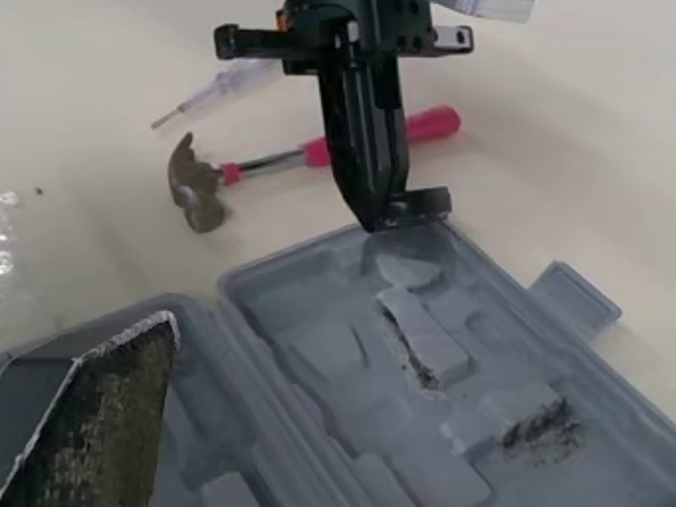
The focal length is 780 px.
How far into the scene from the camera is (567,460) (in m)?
0.294

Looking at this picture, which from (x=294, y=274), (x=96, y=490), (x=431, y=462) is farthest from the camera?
(x=294, y=274)

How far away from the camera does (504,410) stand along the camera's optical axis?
0.303 metres

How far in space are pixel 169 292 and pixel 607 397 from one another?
0.677ft

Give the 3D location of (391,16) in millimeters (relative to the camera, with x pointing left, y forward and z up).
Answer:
(-22, 314, 95)

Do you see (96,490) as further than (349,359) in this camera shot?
No

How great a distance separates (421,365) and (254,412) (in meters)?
0.072

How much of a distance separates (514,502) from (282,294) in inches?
5.59

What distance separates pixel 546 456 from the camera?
294 millimetres

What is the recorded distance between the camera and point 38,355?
7.6 centimetres

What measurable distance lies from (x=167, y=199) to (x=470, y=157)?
0.175 m

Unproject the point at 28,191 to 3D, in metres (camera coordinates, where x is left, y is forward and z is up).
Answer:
(0.174, 0.448, 0.035)

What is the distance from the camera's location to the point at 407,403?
1.027ft

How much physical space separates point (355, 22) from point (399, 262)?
114 mm

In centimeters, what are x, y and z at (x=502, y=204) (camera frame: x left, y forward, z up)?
(-9.0, 42.3, 2.7)

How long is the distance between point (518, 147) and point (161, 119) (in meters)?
0.221

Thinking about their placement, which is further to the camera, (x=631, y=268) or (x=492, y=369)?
(x=631, y=268)

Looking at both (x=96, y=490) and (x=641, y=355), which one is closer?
(x=96, y=490)

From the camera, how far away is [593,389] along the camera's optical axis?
0.311m

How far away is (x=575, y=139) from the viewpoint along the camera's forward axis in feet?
1.546

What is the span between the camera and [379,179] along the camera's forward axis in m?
0.331

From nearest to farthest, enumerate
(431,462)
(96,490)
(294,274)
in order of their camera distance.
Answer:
(96,490) < (431,462) < (294,274)

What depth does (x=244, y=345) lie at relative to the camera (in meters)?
0.331
